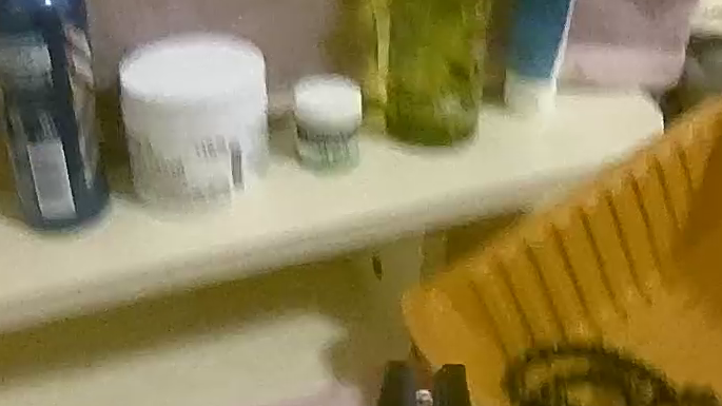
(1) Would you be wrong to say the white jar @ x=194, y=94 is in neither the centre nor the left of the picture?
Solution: yes
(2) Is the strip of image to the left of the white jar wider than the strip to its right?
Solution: no
